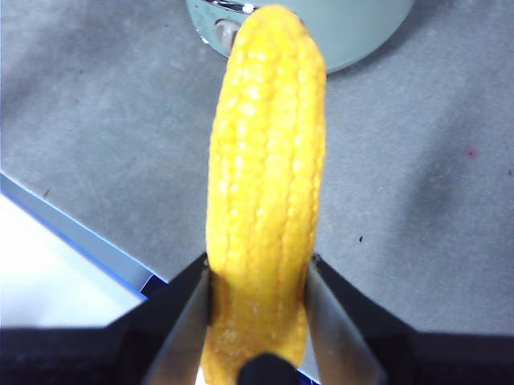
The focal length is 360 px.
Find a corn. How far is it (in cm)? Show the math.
Location: (267, 156)
Endpoints: (208, 193), (317, 197)
Apparent size = √((317 − 208)² + (197 − 193)²) = 109 px
Physical size ≈ 3.6 cm
Depth = focal length × physical size ÷ apparent size = 360 × 3.6 ÷ 109 = 11.9 cm
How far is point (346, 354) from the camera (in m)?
0.094
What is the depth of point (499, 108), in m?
0.354
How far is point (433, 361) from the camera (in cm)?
8.0
